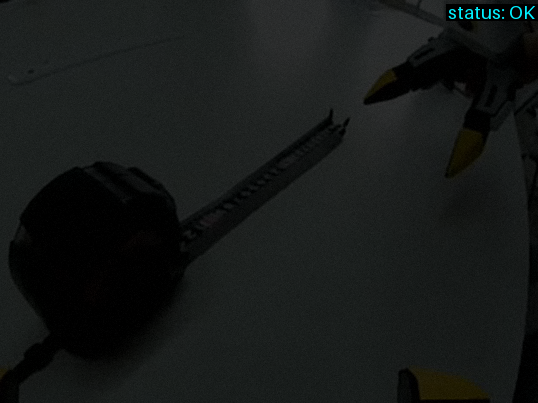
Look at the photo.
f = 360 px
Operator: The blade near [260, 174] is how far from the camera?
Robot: It's about 300 mm away.
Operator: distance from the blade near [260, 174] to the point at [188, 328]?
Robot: 147 mm
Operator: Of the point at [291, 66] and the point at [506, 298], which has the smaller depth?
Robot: The point at [506, 298] is nearer the lens.
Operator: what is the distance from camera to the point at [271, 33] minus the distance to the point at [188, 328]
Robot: I'd say 489 mm.
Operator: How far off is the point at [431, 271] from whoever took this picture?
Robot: It's 273 mm away.
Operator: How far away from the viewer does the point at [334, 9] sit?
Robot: 1131 mm, roughly.
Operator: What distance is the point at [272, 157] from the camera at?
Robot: Depth: 339 mm.
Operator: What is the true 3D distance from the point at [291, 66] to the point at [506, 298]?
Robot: 449 mm
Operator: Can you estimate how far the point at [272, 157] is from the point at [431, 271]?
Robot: They're about 176 mm apart.
